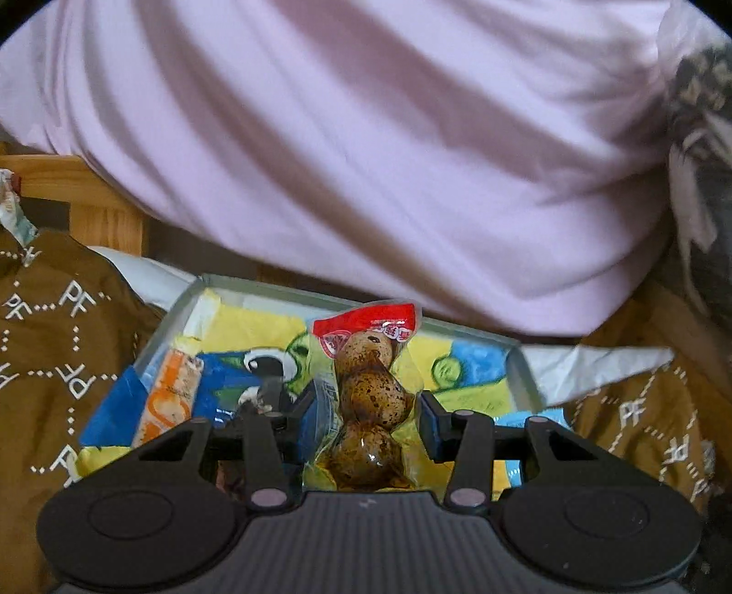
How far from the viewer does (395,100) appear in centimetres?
28.7

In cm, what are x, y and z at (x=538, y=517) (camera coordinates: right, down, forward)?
(3.2, 3.7, 4.9)

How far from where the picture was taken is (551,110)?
0.998 ft

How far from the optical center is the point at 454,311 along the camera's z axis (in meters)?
0.361

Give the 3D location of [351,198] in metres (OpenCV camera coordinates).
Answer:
(-0.015, -0.104, 0.283)

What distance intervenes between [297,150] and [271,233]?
84 mm

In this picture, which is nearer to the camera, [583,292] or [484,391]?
[484,391]

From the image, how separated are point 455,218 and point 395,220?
7.2 centimetres

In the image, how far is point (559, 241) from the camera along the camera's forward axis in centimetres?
36.3

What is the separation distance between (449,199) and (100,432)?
14.50 inches

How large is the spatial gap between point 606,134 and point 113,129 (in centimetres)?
59.4

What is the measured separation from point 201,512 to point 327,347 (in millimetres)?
125

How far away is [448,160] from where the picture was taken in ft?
1.071

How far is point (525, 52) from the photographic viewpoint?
279mm

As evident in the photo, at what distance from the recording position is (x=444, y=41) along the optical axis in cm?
25.2

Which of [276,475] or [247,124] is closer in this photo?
[276,475]

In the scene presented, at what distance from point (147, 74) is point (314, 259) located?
271 mm

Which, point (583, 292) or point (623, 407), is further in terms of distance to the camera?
point (583, 292)

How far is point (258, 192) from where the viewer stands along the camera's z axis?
0.946ft

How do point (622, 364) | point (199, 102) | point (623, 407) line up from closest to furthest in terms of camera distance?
point (199, 102)
point (623, 407)
point (622, 364)

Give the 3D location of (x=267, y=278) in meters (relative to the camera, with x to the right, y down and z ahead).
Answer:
(-0.108, -0.042, 0.350)

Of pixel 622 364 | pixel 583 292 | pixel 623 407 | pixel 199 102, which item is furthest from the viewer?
pixel 583 292

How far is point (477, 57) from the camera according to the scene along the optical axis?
0.268 metres
